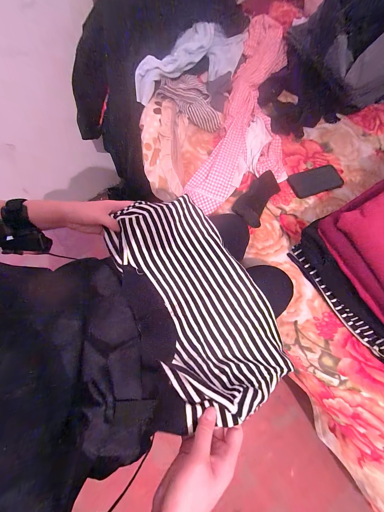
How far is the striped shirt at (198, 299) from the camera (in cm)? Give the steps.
Edge pixels: (142, 201), (238, 425)
Actual size ~ 42.4 cm
Size in pixels = sqrt((238 - 142)**2 + (425 - 201)**2) = 244 px
Focal length ~ 190 px
Distance from the camera = focal length * actual size / size in pixels = 190 * 42.4 / 244 = 33.0 cm
